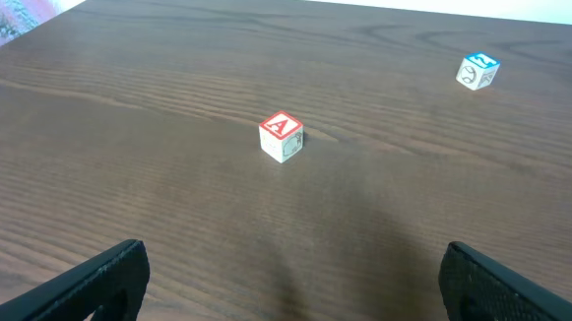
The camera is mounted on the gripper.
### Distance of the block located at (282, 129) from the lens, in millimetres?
287 mm.

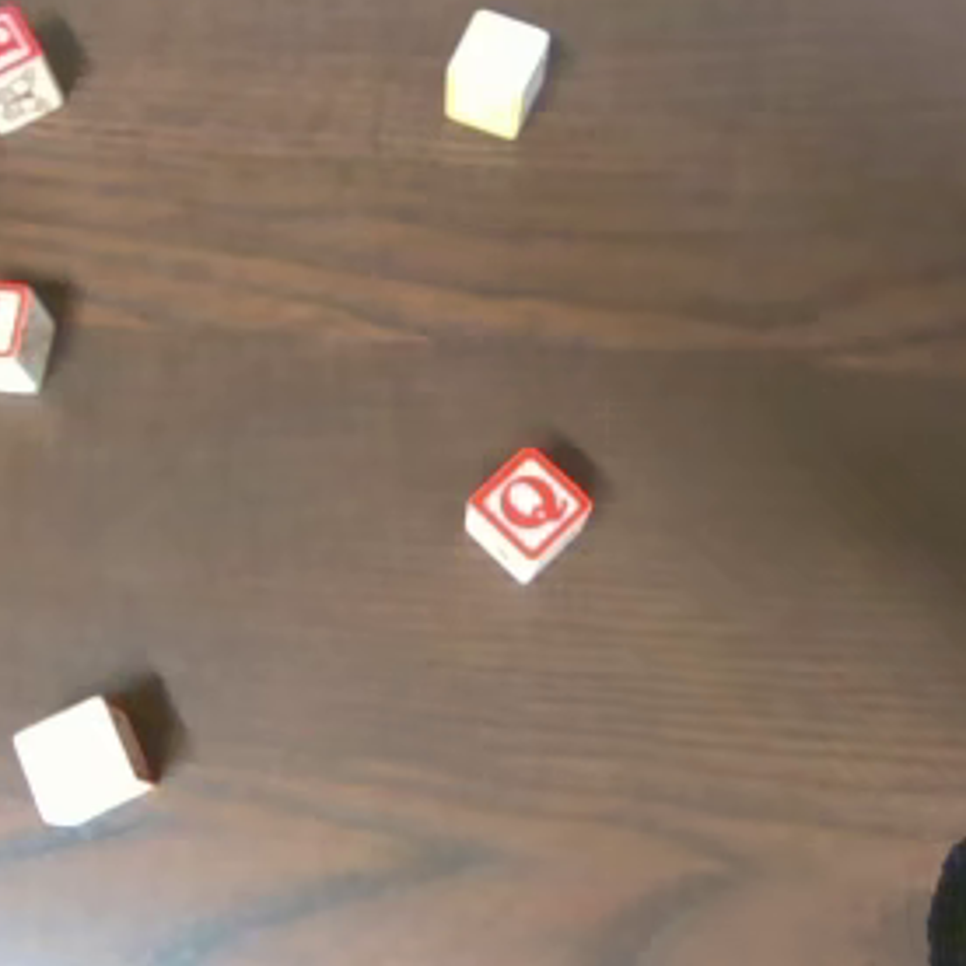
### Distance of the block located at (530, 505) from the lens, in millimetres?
373 mm.

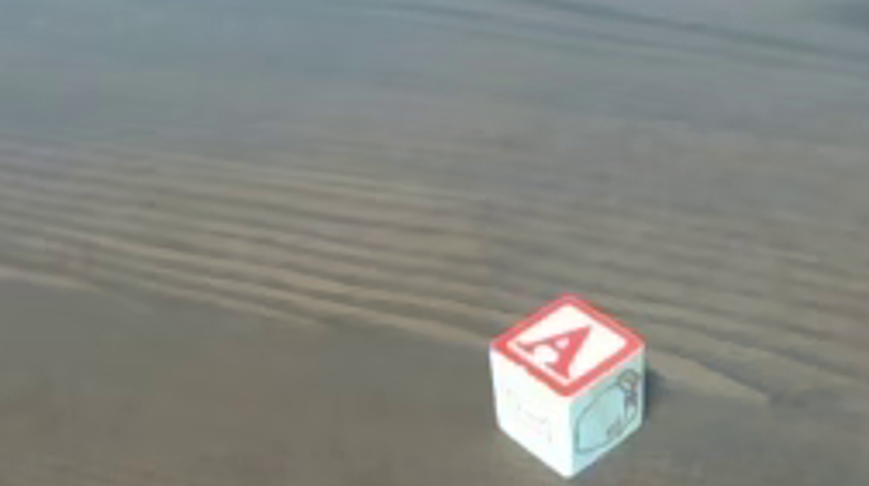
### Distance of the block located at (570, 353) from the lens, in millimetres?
288 mm.

